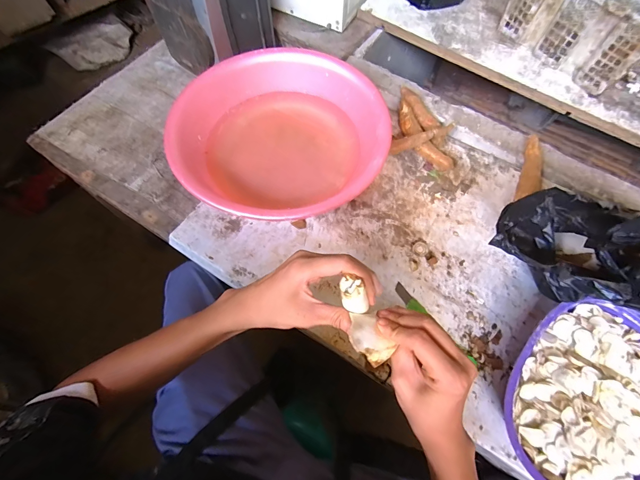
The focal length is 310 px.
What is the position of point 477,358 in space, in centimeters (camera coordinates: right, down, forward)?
(26.6, 20.0, 51.7)

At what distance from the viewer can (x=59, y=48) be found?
5.520 ft

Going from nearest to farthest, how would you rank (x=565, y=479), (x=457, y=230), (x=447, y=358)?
(x=447, y=358), (x=565, y=479), (x=457, y=230)

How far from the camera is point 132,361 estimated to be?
0.321 m

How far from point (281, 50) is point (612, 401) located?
2.806 ft

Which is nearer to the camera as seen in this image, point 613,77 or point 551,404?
point 551,404

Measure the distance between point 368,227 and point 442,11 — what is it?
678mm

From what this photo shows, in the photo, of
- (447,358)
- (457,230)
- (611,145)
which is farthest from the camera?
(611,145)

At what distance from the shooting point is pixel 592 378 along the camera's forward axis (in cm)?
44.6

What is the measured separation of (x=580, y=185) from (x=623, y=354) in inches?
14.24

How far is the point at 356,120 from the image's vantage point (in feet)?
2.146

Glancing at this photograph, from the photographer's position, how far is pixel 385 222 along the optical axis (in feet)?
2.075

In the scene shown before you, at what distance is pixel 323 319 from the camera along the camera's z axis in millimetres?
296

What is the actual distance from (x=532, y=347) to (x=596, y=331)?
4.34 inches

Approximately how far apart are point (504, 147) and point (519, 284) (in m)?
0.326

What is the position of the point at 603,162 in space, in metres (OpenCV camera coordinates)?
(1.327, -0.365, 1.436)

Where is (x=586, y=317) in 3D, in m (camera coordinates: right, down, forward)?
(0.430, 0.126, 0.494)

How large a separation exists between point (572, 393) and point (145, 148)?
92.0cm

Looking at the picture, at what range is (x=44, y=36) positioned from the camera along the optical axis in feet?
5.130

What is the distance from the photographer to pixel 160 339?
32.7 centimetres

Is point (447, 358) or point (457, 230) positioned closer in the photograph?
point (447, 358)

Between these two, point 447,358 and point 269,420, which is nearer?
point 447,358

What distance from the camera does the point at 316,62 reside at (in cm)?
67.2
